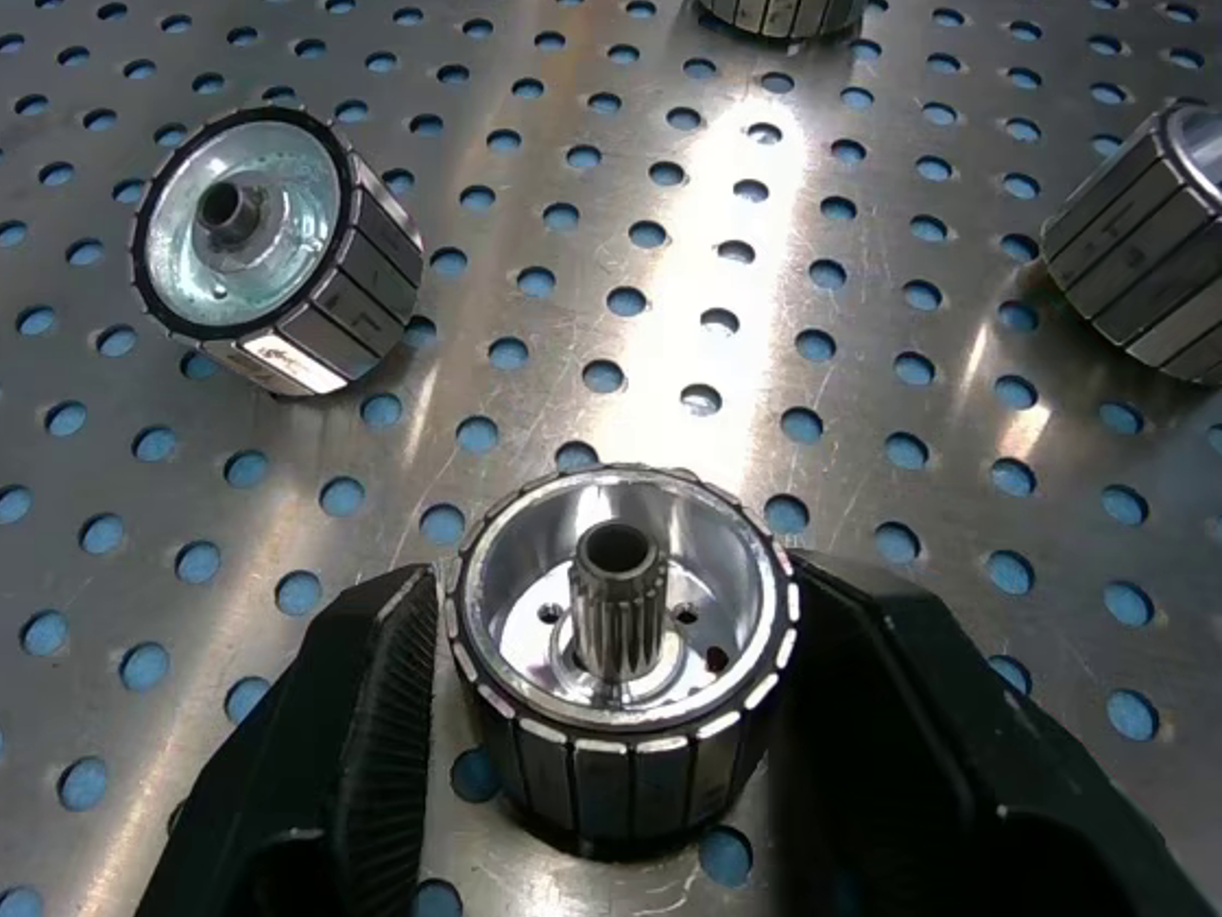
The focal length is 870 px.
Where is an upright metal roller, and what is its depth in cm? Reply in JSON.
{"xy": [616, 662], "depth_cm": 8.9}
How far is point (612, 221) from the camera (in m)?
0.158
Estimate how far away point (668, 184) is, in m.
0.163
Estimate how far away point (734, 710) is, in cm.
8.5
